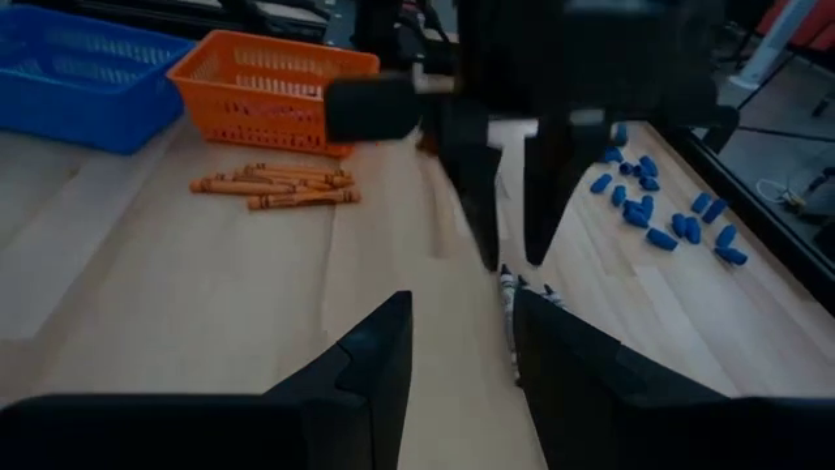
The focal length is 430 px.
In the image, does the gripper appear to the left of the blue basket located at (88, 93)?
No
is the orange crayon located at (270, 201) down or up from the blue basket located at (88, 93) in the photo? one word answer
Down
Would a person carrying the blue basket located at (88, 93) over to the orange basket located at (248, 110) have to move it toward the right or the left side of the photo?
Right
